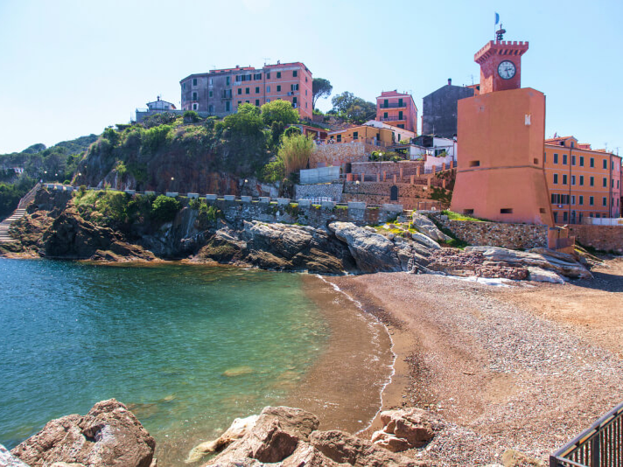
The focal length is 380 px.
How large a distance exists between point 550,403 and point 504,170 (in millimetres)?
25875

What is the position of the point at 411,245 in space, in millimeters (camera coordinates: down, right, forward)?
(967, 8215, 31392)

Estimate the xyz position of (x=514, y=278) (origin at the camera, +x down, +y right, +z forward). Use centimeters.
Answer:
(313, 1413, 2658)

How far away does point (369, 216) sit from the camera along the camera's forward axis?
37.3 meters

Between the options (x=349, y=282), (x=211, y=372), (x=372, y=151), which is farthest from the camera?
(x=372, y=151)

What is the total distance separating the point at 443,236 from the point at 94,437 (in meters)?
29.0

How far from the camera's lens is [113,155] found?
65431 millimetres

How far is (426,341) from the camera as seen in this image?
1561cm

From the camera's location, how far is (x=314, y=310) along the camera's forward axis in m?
21.7

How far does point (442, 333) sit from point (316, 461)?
1124 cm

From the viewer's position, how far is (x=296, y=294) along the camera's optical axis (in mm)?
26016

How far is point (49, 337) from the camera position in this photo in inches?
707

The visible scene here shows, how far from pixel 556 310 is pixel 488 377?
9841 millimetres

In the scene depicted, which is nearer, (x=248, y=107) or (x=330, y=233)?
(x=330, y=233)

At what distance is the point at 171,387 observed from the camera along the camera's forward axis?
40.9 feet

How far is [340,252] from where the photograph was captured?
37.0 meters

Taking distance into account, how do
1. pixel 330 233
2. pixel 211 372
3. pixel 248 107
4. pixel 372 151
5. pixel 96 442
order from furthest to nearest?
pixel 248 107, pixel 372 151, pixel 330 233, pixel 211 372, pixel 96 442

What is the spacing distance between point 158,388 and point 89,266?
34552 millimetres

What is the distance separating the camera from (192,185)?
58.4 meters

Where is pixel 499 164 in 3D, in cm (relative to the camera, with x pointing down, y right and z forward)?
(-568, 1551, 3163)

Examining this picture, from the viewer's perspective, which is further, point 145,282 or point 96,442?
point 145,282

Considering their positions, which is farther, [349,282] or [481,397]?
[349,282]

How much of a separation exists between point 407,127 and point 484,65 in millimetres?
34493
